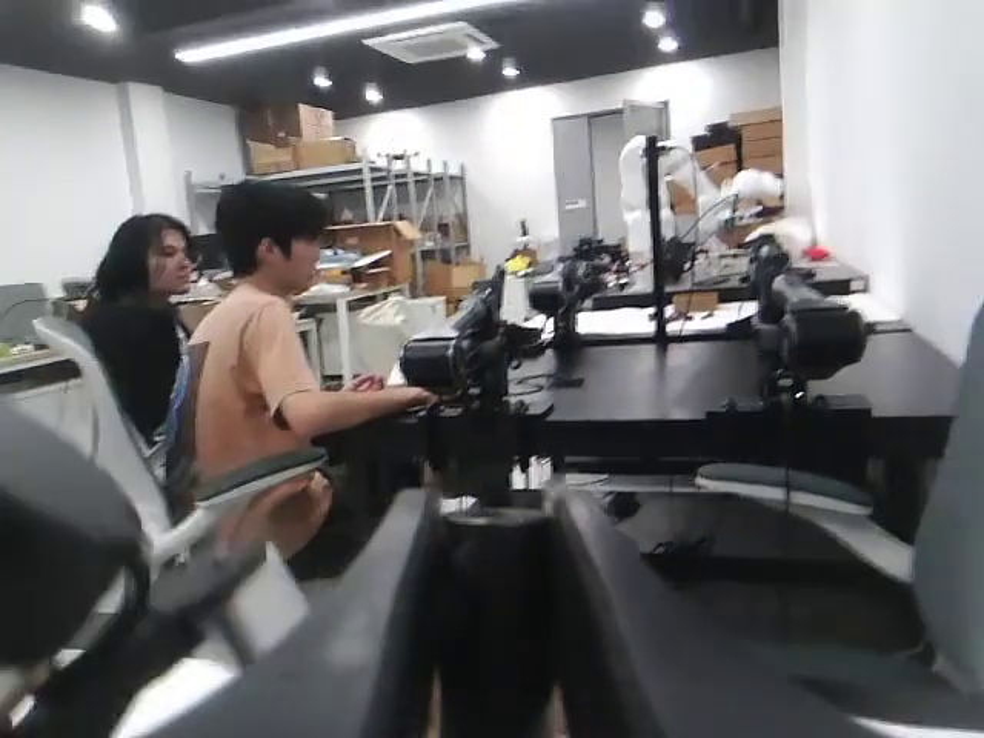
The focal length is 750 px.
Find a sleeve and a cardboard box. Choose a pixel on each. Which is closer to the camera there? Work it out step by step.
Sleeve: at (271, 342), depth ~ 151.1 cm
Cardboard box: at (749, 122), depth ~ 586.4 cm
Comparison: 151.1 < 586.4
Closer: sleeve
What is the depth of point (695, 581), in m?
2.141
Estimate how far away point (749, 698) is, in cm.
6.5
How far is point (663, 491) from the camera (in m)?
2.827
